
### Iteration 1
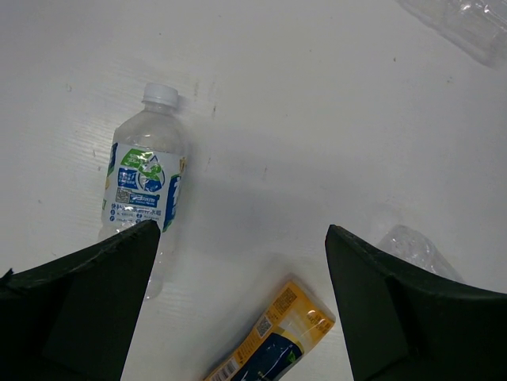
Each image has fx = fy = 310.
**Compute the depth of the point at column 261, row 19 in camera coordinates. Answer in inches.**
About 13.0 in

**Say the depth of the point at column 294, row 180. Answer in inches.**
About 14.1 in

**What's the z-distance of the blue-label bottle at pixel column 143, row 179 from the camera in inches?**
About 10.4 in


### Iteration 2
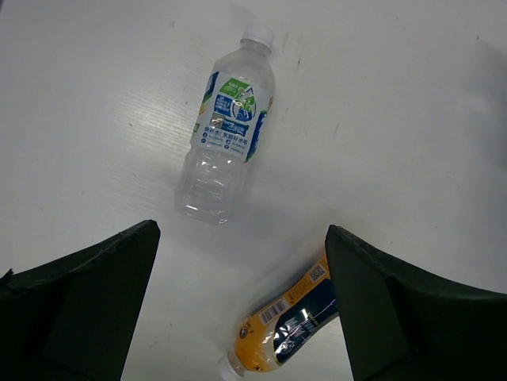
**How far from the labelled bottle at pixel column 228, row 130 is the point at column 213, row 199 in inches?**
About 2.6 in

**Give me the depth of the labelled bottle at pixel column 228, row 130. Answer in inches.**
About 11.2 in


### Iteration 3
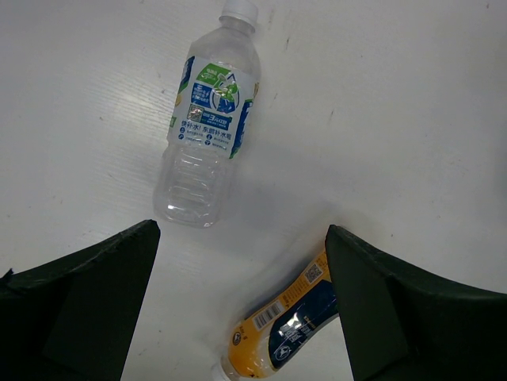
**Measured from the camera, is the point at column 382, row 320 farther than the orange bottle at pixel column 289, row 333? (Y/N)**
N

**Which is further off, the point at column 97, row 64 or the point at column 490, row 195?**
The point at column 490, row 195

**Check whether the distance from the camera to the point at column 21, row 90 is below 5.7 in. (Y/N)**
N


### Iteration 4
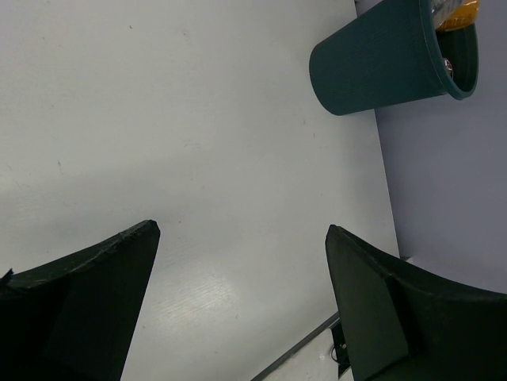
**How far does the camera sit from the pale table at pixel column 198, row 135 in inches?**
About 18.2 in

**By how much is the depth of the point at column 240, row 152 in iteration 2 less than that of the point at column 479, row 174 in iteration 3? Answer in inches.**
3.0 in

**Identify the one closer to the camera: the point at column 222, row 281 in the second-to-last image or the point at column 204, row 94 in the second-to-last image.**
The point at column 204, row 94 in the second-to-last image

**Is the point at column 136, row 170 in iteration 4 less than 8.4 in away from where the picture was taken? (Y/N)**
N

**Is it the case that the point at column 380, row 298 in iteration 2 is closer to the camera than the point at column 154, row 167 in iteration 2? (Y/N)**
Y

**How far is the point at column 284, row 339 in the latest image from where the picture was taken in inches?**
About 21.6 in

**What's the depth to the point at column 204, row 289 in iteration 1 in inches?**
About 13.8 in

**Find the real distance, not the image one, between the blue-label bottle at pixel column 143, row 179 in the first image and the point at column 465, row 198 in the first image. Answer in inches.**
About 15.8 in

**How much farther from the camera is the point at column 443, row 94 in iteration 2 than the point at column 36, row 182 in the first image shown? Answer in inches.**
2.8 in

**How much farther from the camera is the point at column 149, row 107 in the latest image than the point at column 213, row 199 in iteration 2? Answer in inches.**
4.7 in

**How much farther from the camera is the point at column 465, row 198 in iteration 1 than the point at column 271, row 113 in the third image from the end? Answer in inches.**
2.3 in

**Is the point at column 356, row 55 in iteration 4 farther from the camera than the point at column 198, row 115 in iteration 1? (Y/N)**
Y

